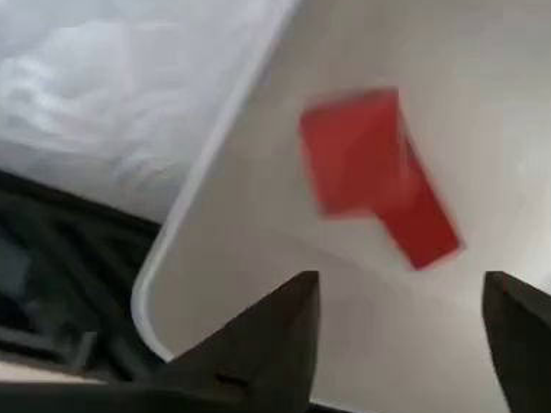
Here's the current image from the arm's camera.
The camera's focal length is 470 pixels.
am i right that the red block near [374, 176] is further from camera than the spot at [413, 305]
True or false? false
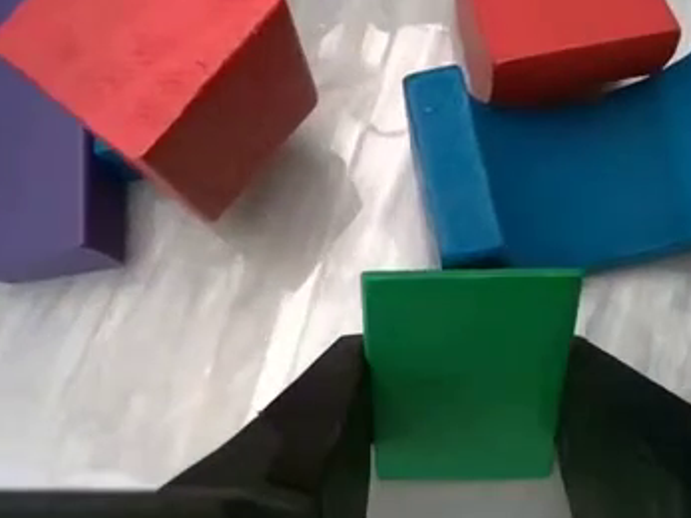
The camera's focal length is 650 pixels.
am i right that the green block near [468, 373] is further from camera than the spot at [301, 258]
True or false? false
